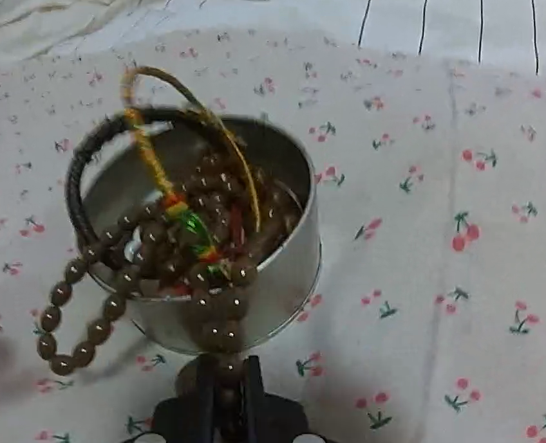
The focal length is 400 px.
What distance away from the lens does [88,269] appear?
131mm

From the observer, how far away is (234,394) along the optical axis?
102 mm

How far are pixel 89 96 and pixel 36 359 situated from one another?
0.251 meters

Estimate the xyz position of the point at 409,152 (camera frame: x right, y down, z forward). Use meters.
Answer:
(0.069, -0.036, 0.189)

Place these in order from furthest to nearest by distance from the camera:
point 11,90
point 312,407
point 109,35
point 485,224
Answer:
point 109,35
point 11,90
point 485,224
point 312,407

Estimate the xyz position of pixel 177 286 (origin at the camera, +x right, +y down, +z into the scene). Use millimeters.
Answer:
(-33, 22, 133)

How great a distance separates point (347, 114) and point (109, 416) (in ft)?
0.635

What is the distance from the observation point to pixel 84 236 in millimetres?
137

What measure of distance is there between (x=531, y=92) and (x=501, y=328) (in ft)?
0.552

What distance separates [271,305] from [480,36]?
0.321 meters

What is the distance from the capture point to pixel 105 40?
0.432 metres

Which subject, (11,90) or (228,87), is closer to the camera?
(228,87)

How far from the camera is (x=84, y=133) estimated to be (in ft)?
0.834

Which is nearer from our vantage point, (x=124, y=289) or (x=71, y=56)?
(x=124, y=289)

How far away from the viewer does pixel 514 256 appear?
0.472 ft

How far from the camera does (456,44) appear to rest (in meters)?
0.302

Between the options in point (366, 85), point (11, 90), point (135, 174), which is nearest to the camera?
point (135, 174)

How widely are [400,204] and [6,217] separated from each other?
22.3cm

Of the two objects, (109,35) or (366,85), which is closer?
(366,85)

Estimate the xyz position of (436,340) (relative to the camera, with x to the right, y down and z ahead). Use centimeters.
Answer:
(5.8, 4.0, 12.6)

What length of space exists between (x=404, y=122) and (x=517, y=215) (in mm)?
79

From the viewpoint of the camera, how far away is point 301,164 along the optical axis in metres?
0.155

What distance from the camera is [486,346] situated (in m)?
0.120
